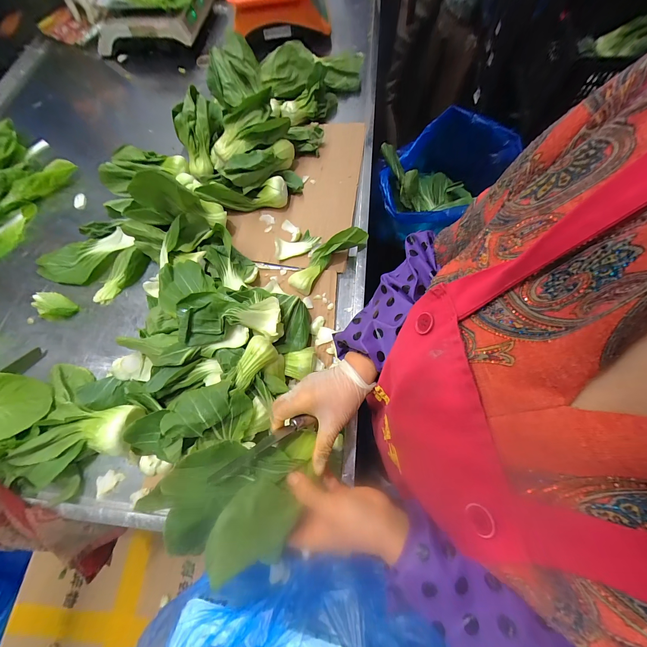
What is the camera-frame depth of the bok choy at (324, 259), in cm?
54.8
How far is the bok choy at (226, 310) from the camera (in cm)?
46.2
